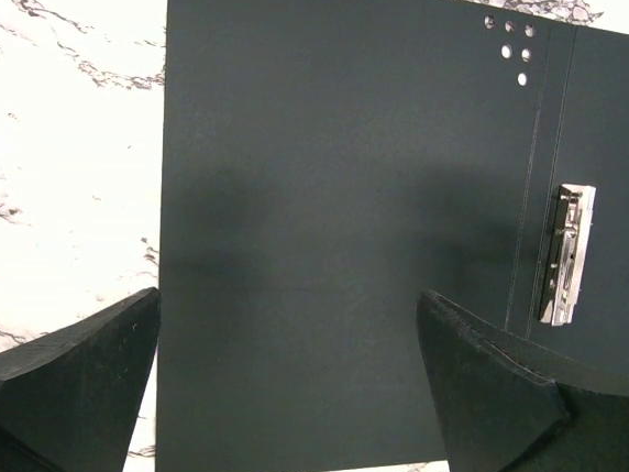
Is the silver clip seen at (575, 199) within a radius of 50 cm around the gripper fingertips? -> yep
